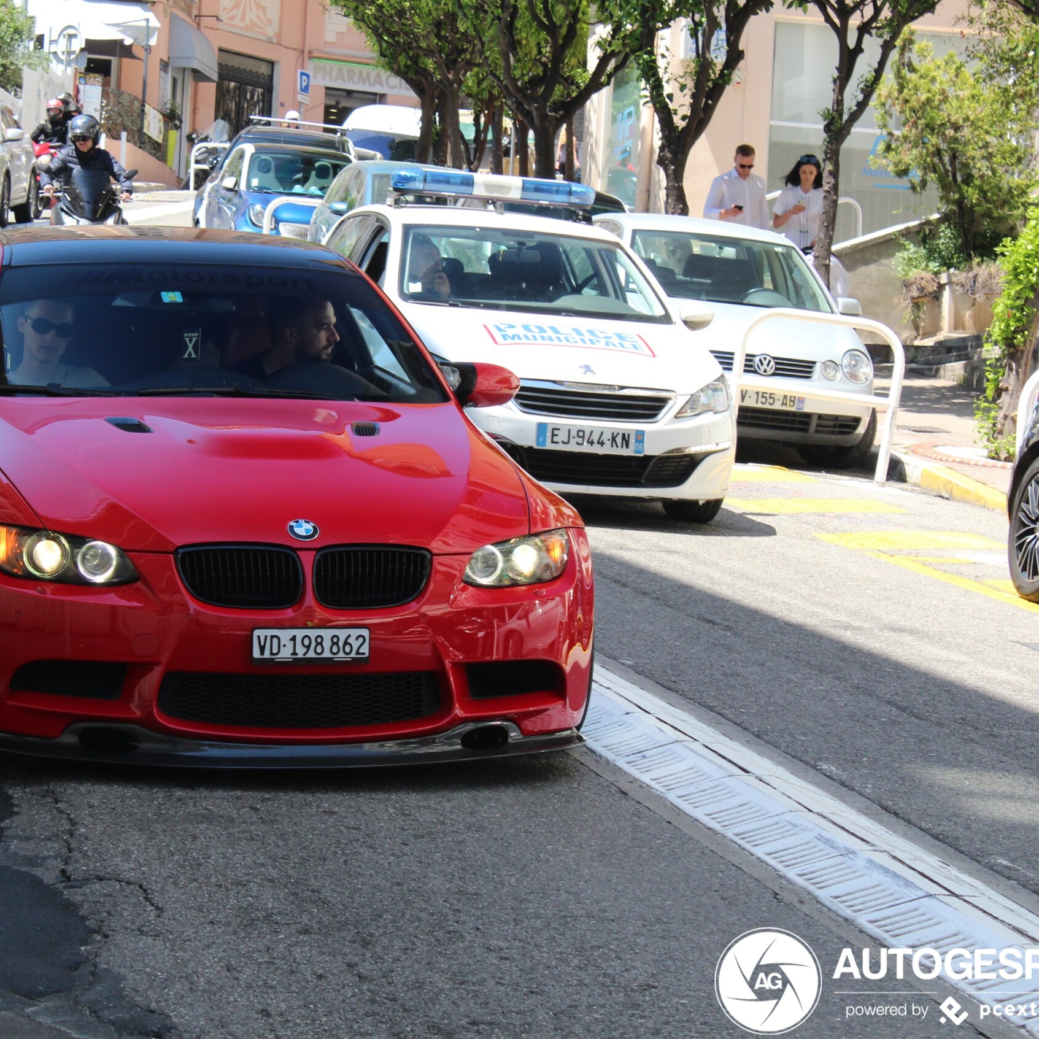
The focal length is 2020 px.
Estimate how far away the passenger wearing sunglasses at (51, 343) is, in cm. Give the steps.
Opposite edges: (8, 381), (109, 382)
Real size ≈ 32.3 cm
Size in pixels = √((109 - 8)² + (382 - 381)²) = 101 px
Depth = focal length · real size / size in pixels = 2020 · 32.3 / 101 = 646.0 cm
